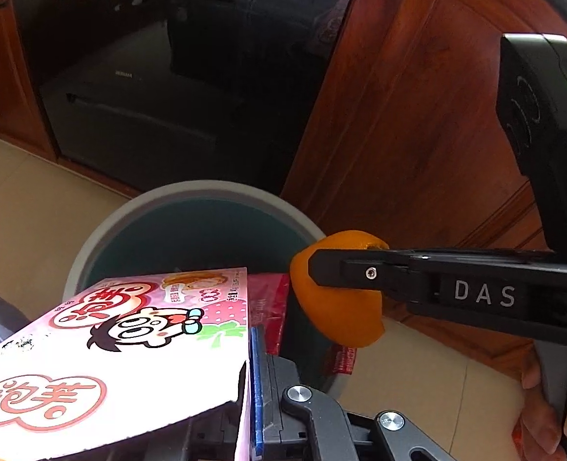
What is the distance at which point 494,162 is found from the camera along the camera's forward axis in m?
0.36

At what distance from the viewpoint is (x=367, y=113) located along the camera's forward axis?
0.40 meters

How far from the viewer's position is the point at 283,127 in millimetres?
472

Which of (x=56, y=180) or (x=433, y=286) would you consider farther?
(x=56, y=180)

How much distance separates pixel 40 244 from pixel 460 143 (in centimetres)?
88.1

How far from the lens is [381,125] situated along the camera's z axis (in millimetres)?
402

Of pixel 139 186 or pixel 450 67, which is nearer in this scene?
pixel 450 67

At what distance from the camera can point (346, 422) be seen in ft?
0.21

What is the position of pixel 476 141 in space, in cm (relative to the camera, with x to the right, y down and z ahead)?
(27.6, -13.2, 35.0)

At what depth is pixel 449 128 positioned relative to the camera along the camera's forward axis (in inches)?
14.17

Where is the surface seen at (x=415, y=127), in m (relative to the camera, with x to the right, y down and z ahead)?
(0.191, -0.149, 0.384)

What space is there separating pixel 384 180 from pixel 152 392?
18.67 inches

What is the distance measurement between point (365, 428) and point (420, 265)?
0.07 m

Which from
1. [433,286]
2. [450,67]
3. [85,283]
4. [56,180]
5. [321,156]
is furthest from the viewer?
[56,180]

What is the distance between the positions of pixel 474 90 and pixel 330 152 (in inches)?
9.88

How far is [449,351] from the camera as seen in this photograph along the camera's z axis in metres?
0.69

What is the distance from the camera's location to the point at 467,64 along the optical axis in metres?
0.28

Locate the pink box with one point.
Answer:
(108, 359)
